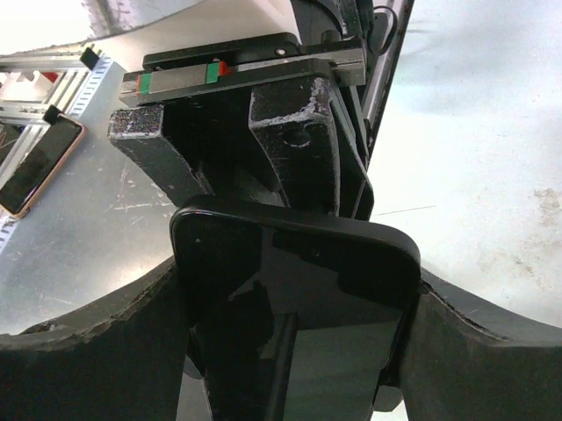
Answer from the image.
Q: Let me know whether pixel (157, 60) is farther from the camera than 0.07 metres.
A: Yes.
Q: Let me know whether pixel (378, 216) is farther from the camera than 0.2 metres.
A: Yes.
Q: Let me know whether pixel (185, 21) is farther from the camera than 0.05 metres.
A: Yes.
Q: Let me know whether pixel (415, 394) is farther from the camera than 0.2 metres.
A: No.
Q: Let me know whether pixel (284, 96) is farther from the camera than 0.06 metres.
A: Yes.
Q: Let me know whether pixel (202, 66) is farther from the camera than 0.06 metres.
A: Yes.
